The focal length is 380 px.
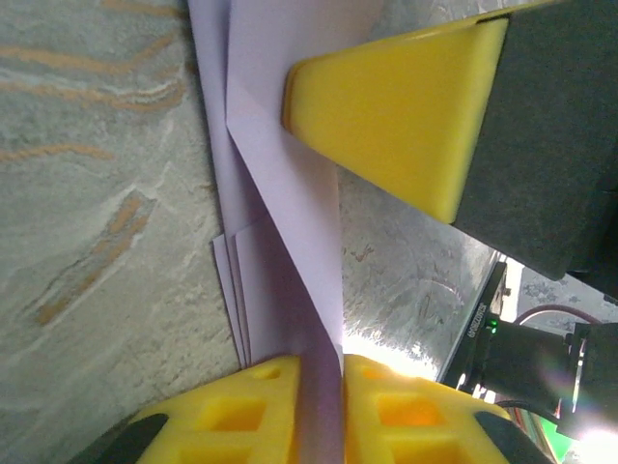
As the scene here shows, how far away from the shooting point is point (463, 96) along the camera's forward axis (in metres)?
0.06

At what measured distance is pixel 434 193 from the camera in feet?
0.23

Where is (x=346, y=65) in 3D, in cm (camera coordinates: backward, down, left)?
(-7.1, -3.2, -0.6)

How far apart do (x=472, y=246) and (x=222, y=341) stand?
9.49 inches

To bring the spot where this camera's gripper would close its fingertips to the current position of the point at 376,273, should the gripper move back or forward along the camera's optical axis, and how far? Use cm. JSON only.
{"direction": "forward", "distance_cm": 5.2}

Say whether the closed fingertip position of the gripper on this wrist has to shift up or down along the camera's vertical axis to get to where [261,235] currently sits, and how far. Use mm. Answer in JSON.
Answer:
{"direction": "up", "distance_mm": 34}

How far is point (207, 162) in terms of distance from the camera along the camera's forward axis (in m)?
0.07

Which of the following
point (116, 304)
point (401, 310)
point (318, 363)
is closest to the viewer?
point (116, 304)

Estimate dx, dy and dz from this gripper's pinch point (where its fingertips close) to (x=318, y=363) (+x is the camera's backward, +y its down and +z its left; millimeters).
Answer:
(-1, -3, 0)

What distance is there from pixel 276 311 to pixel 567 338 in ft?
1.00

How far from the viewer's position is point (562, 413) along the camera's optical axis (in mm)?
274

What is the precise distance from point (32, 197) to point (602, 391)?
32.7 cm

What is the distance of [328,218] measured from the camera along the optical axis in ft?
0.33

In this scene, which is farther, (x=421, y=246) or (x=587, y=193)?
(x=421, y=246)

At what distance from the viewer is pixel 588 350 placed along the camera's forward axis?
273 millimetres

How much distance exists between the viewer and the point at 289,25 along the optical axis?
3.17 inches

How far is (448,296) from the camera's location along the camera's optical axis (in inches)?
9.68

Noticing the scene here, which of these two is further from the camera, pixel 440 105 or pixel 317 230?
pixel 317 230

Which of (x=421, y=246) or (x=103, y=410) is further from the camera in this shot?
(x=421, y=246)

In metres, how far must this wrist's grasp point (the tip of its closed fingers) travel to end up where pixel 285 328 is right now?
0.01

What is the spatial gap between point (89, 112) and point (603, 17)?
81 mm

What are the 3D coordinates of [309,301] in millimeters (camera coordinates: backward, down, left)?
(-96, 17, 1)

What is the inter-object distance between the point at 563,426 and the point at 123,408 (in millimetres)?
322

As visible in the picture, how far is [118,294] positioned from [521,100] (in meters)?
0.07

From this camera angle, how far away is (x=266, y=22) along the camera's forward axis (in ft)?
0.24

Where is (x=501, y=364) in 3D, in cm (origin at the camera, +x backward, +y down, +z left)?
(-30.2, 10.6, -15.1)

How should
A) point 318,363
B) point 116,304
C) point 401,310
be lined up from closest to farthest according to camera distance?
point 116,304 < point 318,363 < point 401,310
